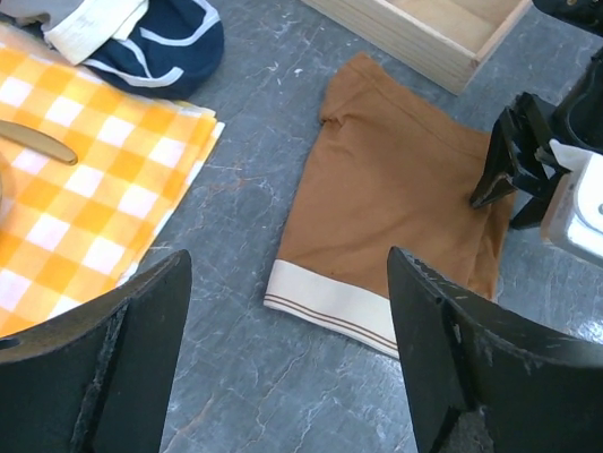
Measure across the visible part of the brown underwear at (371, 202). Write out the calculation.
Real size: about 17.3 cm
Edge pixels: (301, 181), (502, 243)
Size in the image = sqrt((502 - 301)^2 + (243 - 181)^2) = 210 px
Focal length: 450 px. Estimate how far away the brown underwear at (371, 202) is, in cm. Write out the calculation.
Distance from the camera = focal length * real size / size in the image = 450 * 17.3 / 210 = 37.1 cm
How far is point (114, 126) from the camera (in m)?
0.386
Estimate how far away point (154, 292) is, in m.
0.110
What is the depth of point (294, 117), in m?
0.410
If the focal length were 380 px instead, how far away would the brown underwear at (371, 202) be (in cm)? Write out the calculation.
Distance from the camera = focal length * real size / size in the image = 380 * 17.3 / 210 = 31.3 cm
